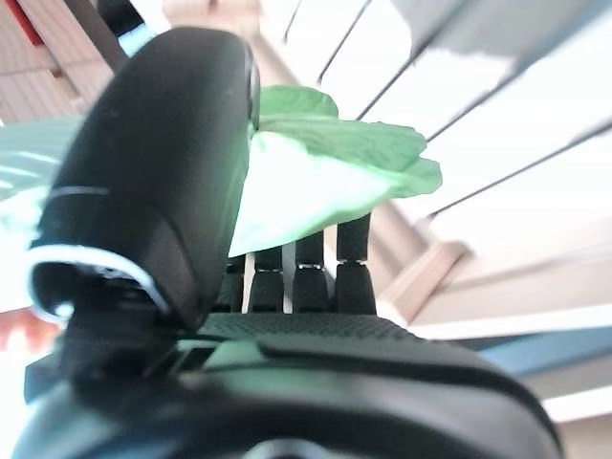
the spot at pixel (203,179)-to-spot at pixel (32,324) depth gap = 33 centimeters
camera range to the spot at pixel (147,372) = 5 centimeters
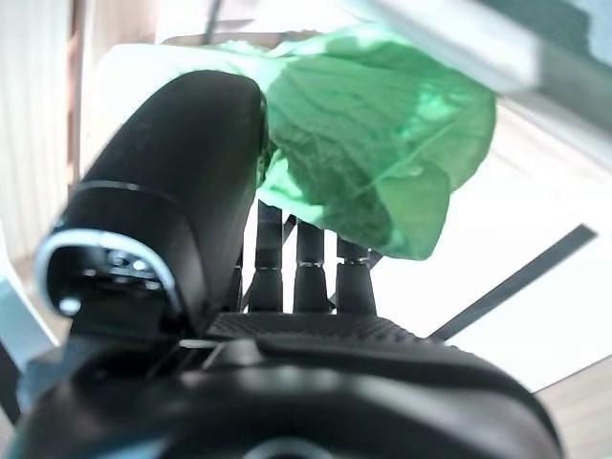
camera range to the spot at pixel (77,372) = 5 centimeters
